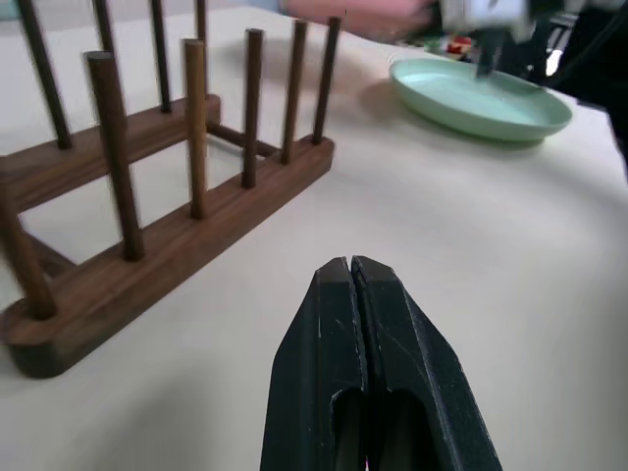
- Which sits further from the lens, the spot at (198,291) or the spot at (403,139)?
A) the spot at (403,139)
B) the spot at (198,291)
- A) the spot at (403,139)
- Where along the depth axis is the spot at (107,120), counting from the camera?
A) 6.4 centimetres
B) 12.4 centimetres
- B) 12.4 centimetres
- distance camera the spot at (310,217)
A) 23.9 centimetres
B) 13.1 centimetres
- A) 23.9 centimetres
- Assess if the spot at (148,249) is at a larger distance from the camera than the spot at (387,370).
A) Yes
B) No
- A) Yes
